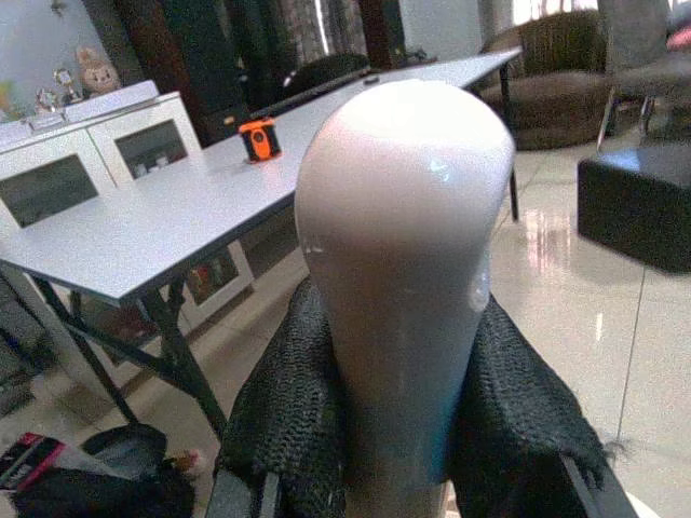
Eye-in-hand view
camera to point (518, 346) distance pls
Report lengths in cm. 6.6
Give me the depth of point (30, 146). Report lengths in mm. 1144
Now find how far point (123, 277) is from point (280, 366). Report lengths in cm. 57.0
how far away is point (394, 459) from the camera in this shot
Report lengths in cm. 6.6
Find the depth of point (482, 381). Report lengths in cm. 6.3
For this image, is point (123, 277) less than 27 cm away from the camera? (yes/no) no
